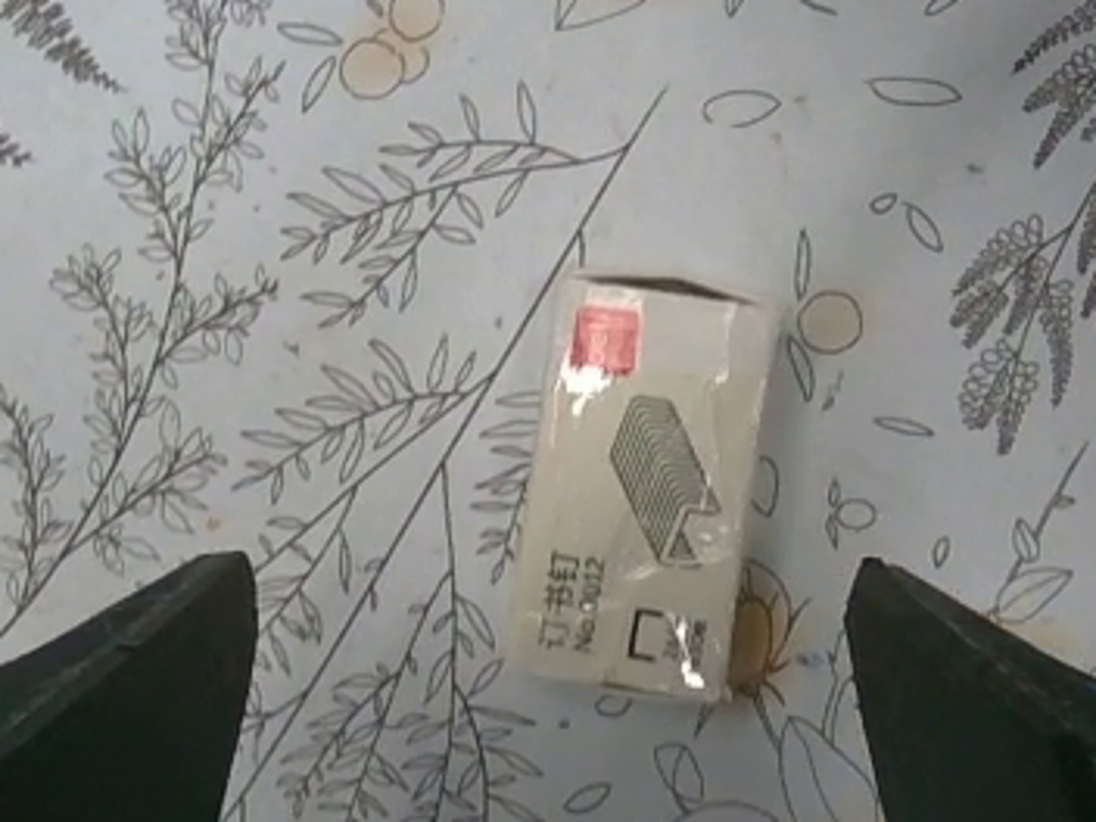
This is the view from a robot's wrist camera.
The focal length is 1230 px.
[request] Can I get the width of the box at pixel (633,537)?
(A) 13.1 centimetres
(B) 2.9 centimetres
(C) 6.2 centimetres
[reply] B
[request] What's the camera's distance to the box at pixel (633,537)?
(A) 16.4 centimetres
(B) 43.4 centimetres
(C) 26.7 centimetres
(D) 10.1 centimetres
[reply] A
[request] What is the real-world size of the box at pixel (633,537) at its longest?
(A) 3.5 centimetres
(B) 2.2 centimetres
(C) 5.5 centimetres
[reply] C
